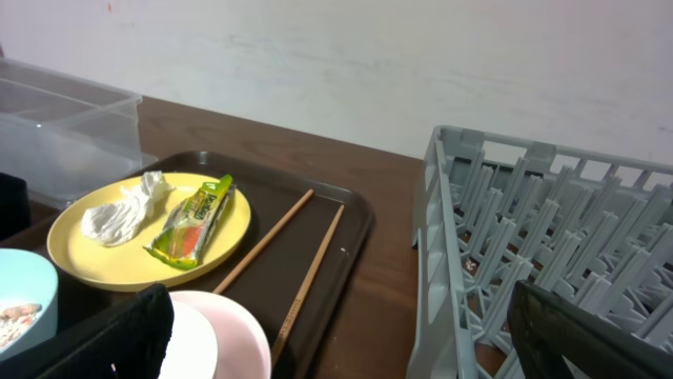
Input: Suppose a half-photo thumbnail must include the green-and-orange wrapper. Which half, right or left, should it show? Format: JSON
Output: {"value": "left"}
Input: Answer false or true: in the wrist camera view, the gripper is to the right of the green-and-orange wrapper. Format: JSON
Output: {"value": "true"}
